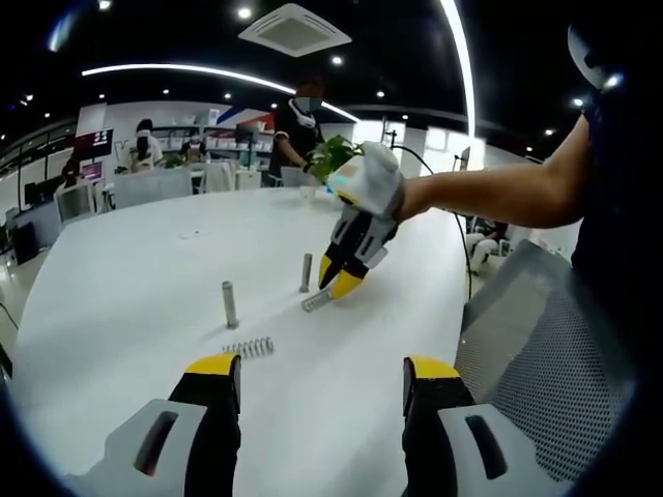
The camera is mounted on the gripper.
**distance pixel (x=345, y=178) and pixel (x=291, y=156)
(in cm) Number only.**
133.7

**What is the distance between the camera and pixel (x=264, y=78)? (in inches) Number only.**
128.1

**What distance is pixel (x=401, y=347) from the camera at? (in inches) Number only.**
9.4

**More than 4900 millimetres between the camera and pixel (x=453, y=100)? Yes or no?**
No

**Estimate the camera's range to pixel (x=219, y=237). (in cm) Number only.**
47.9

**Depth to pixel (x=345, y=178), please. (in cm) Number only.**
22.8

